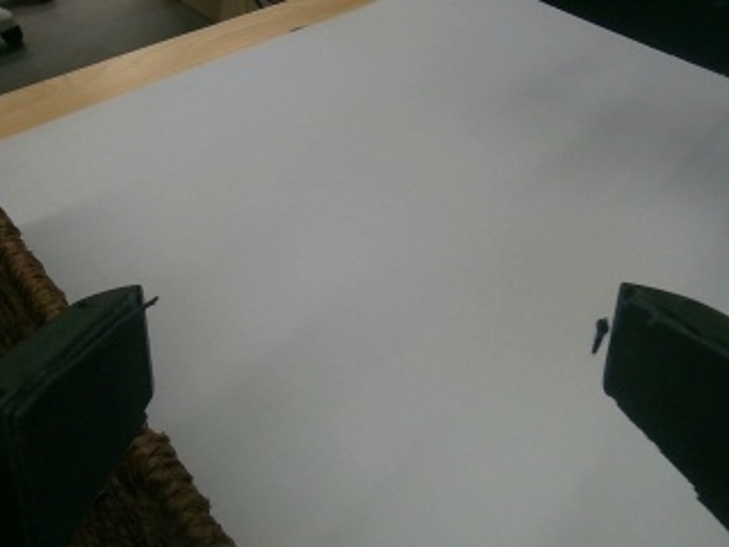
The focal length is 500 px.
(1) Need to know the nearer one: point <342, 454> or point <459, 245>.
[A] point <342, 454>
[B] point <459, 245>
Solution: A
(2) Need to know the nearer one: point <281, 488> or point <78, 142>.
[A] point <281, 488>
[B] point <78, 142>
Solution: A
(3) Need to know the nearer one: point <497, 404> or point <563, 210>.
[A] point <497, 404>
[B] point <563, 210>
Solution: A
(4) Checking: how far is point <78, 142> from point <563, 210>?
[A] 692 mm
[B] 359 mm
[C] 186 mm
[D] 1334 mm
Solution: B
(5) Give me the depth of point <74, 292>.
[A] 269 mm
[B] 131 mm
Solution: A
